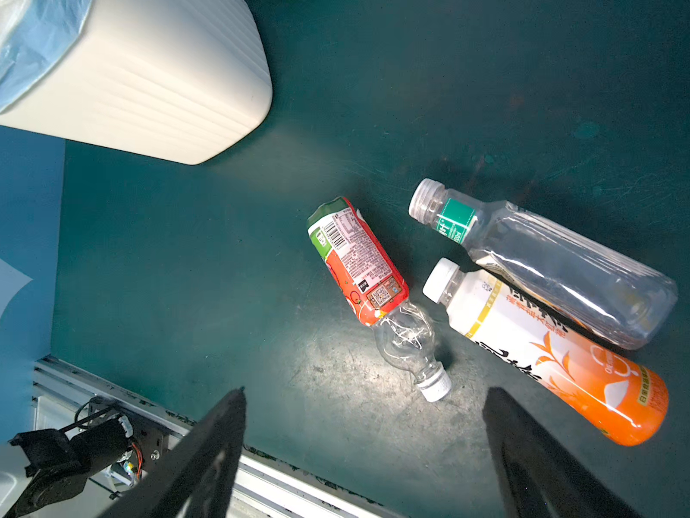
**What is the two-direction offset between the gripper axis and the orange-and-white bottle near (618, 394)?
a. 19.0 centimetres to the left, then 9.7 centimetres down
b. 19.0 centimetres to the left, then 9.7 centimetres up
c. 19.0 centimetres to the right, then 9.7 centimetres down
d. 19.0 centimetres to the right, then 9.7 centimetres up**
c

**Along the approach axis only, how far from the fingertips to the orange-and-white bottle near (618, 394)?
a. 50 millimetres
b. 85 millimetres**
b

